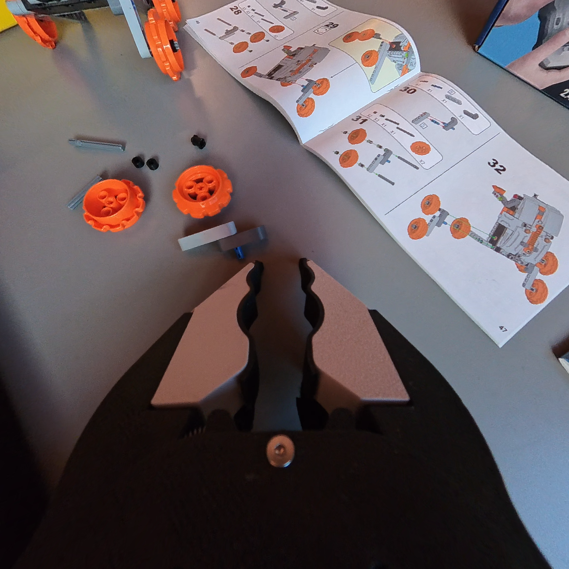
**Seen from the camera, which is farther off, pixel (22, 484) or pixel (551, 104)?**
pixel (551, 104)

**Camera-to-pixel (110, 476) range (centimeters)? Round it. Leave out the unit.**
5

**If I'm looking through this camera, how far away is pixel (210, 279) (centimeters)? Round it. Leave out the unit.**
15

